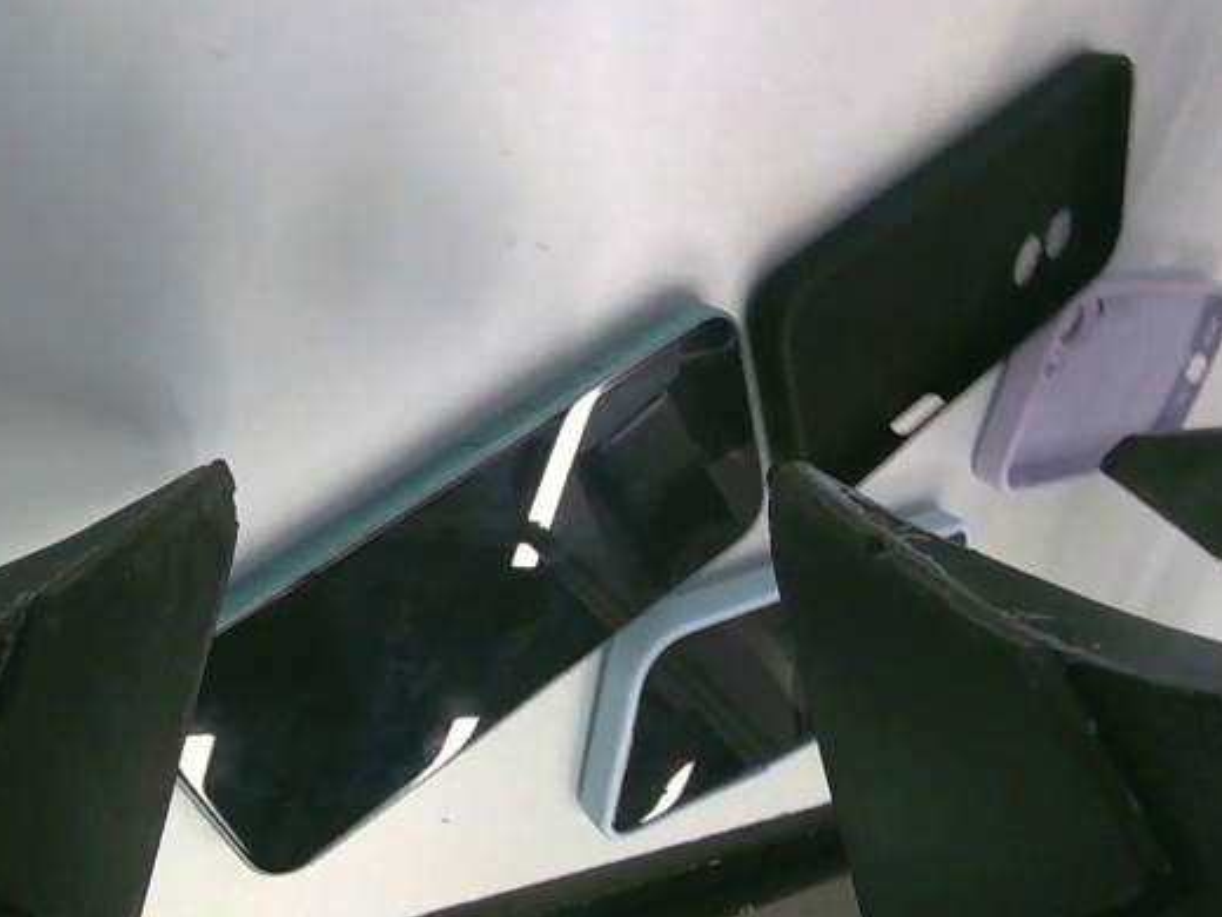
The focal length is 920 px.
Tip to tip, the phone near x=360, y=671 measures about 14.5cm.
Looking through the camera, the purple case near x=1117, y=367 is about 35.7cm away.
